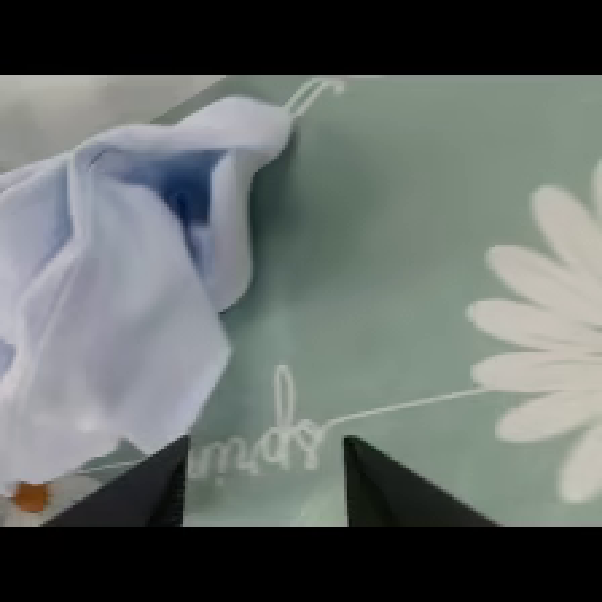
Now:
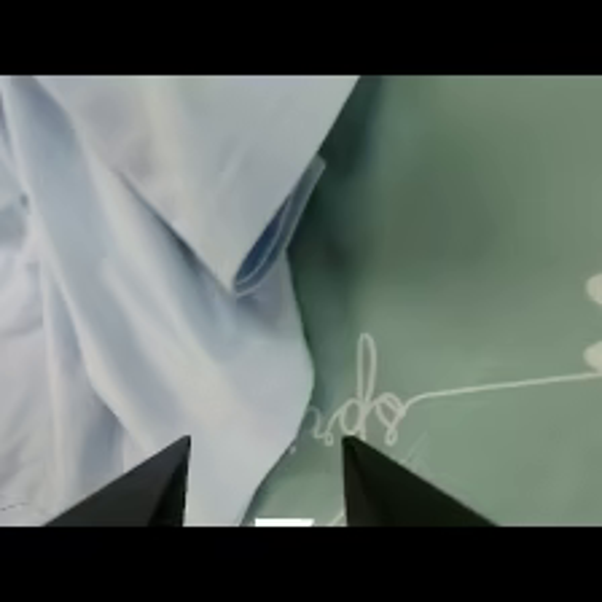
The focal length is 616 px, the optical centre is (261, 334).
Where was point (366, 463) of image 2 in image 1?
on the gripper
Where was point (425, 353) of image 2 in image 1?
[336, 380]
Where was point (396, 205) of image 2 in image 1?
[304, 250]
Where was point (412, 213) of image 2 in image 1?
[318, 257]
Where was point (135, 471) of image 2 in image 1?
on the gripper
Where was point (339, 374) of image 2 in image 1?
[261, 406]
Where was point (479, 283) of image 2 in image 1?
[378, 316]
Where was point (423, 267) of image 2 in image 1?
[330, 304]
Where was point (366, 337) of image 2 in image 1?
[283, 369]
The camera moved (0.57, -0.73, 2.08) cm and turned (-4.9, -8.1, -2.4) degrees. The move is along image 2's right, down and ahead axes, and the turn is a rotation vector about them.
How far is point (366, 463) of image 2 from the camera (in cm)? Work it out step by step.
Same point in image 1: it moves with the camera, so can't triangulate
Depth ≈ 17.0 cm
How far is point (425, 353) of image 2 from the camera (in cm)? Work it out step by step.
Same point in image 1: (336, 380)
Lens distortion: small
Without the rotation = (336, 380) rotated by (4.9, 8.1, 2.4) degrees = (425, 333)
Shift in y = 333 − 353 = -20 px
Pixels from centre = 333 − 334 = -1 px
Depth = (focal length × move down − pixels from centre × move ahead) ÷ shift = (616 × (-0.73) − (-1) × 2.08) ÷ (-20) = (-449.68 − (-2.08)) ÷ (-20) = -447.6 ÷ (-20) = 22.4 cm
